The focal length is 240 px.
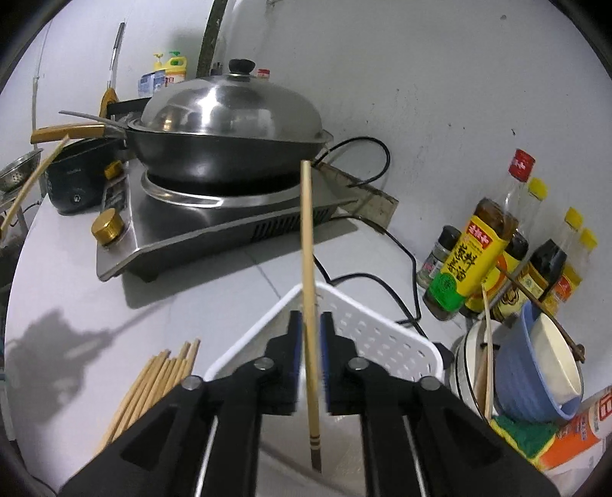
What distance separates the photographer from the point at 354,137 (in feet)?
1.484

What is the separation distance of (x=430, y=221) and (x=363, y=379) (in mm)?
403

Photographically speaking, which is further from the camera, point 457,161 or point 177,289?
point 457,161

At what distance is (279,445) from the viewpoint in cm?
14.7

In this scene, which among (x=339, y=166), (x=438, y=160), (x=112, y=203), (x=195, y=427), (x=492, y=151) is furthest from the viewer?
(x=339, y=166)

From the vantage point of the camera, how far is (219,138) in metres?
0.198

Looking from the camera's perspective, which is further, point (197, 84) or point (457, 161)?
point (457, 161)

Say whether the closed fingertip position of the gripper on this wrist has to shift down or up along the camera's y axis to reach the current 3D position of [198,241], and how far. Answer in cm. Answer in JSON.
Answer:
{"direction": "up", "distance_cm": 5.2}

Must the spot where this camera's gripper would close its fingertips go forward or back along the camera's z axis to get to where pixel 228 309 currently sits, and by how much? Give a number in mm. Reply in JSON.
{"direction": "forward", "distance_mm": 120}

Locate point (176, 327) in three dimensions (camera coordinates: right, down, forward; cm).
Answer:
(-14.2, 7.6, 21.3)

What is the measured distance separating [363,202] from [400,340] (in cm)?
38.8

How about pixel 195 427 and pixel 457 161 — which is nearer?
pixel 195 427

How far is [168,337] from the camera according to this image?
0.200 m

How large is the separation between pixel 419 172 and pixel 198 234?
38.0 cm

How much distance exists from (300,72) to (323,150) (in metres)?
0.245

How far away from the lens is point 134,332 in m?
0.190

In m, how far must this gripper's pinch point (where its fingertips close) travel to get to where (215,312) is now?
0.157

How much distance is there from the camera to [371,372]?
0.237 feet

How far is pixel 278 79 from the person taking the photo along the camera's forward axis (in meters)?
0.541

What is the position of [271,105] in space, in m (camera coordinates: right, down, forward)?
(-0.045, -0.179, 0.237)

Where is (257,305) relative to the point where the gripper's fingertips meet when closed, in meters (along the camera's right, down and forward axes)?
(-0.061, 0.021, 0.135)

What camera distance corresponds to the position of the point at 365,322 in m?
0.138

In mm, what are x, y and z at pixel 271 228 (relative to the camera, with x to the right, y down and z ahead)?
(-52, -38, 323)

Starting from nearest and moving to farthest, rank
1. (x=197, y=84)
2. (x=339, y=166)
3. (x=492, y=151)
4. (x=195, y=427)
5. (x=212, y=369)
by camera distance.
(x=195, y=427) < (x=212, y=369) < (x=197, y=84) < (x=492, y=151) < (x=339, y=166)

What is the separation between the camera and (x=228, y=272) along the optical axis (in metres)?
0.294

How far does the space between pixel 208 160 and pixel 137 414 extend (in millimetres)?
259

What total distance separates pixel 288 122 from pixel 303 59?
41.5 centimetres
